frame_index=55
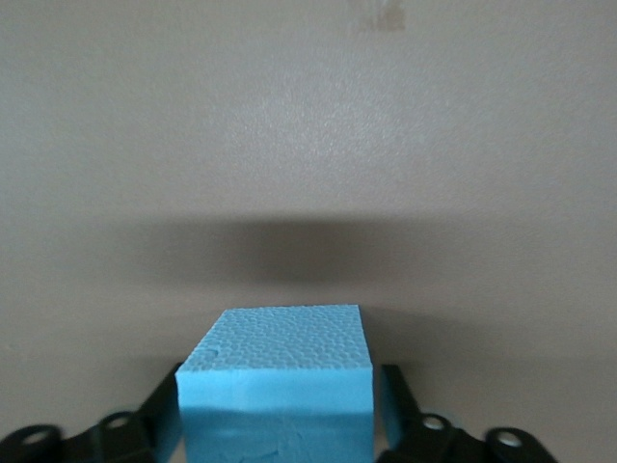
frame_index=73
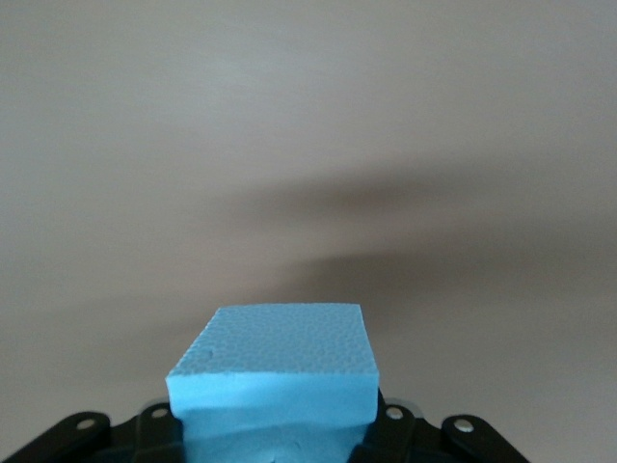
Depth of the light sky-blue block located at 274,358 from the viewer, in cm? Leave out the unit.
11.2
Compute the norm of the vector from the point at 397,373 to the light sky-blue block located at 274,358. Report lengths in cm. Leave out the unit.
22.5
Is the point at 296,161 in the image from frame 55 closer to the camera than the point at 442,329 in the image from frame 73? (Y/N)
Y
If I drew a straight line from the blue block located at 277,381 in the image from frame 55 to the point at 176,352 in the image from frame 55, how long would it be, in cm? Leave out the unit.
7.6
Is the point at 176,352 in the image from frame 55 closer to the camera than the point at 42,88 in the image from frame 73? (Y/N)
Y
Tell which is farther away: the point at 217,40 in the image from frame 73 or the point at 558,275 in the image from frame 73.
point at 558,275 in the image from frame 73
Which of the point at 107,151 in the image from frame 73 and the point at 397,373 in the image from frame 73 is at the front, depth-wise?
point at 107,151 in the image from frame 73
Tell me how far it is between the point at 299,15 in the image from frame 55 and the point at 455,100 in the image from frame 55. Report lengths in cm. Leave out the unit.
6.8
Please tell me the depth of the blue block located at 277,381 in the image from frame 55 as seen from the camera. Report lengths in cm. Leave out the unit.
11.0
